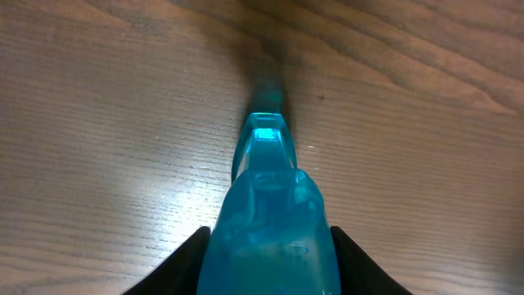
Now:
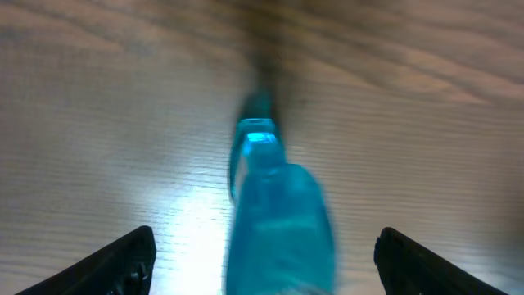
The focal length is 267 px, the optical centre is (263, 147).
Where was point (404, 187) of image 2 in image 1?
[418, 196]
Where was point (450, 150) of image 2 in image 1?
[471, 160]
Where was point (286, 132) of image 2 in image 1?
[299, 129]
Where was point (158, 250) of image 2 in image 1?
[153, 247]
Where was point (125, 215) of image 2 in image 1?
[119, 209]
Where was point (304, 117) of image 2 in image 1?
[321, 115]
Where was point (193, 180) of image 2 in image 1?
[196, 175]
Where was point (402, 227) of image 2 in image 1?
[413, 237]
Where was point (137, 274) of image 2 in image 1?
on the gripper
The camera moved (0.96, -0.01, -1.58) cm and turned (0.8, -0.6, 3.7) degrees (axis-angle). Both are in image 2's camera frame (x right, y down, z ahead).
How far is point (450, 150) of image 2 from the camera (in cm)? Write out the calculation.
Same point in image 1: (471, 160)
Lens distortion: small
Without the rotation = (471, 160) rotated by (-0.8, 0.6, -3.7) degrees = (476, 150)
Parallax in x = 476 − 450 = 26 px
Pixels from centre = 476 − 263 = 213 px
Depth = (focal length × move right − pixels from centre × move ahead) ÷ parallax = (267 × 0.96 − 213 × (-1.58)) ÷ 26 = (256.32 − (-336.54)) ÷ 26 = 592.86 ÷ 26 = 22.8 cm
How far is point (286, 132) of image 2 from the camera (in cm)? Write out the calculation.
Same point in image 1: (299, 129)
Lens distortion: small
Without the rotation = (299, 129) rotated by (-0.8, 0.6, -3.7) degrees = (301, 130)
Parallax in x = 301 − 286 = 15 px
Pixels from centre = 301 − 263 = 38 px
Depth = (focal length × move right − pixels from centre × move ahead) ÷ parallax = (267 × 0.96 − 38 × (-1.58)) ÷ 15 = (256.32 − (-60.04)) ÷ 15 = 316.36 ÷ 15 = 21.1 cm
